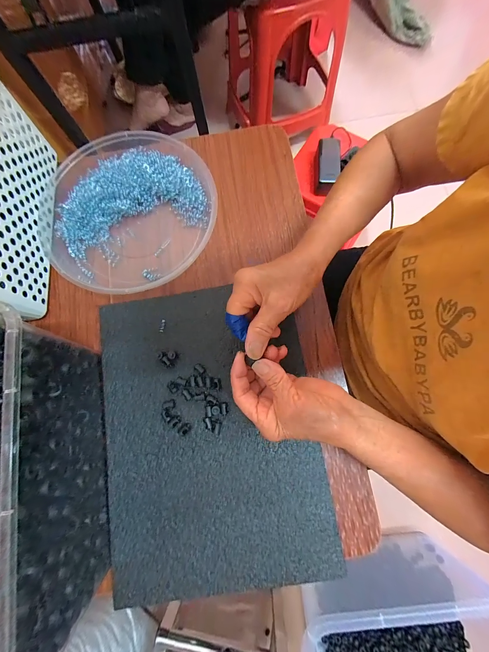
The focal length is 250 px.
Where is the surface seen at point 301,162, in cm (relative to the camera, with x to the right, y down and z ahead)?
(15.8, -45.3, 68.2)

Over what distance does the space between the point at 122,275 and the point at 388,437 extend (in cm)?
36.7

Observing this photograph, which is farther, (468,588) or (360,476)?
(468,588)

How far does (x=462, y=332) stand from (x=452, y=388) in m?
0.052

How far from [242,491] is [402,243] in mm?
327

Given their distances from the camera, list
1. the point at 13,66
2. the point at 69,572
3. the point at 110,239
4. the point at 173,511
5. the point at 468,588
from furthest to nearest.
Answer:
the point at 468,588
the point at 13,66
the point at 110,239
the point at 173,511
the point at 69,572

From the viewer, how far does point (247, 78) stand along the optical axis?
38.52 inches

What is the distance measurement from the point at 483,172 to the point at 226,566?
0.449 m

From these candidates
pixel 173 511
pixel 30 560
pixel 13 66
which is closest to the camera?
pixel 30 560

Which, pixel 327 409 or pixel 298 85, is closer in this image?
pixel 327 409

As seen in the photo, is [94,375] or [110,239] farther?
[110,239]

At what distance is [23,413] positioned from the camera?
19.6 cm

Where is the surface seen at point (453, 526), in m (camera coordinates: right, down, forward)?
(0.205, 0.197, 0.242)

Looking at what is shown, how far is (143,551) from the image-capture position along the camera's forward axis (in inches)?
10.52

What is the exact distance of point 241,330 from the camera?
248mm

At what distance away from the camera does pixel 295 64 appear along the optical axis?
97.6 cm

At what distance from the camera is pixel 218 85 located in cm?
107.7

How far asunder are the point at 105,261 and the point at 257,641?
1002 millimetres

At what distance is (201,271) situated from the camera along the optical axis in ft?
1.130

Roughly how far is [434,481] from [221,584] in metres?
0.241

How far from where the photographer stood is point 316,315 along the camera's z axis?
1.061 ft

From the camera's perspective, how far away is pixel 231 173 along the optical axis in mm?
372

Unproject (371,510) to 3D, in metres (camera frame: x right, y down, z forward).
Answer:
(0.141, 0.205, 0.273)
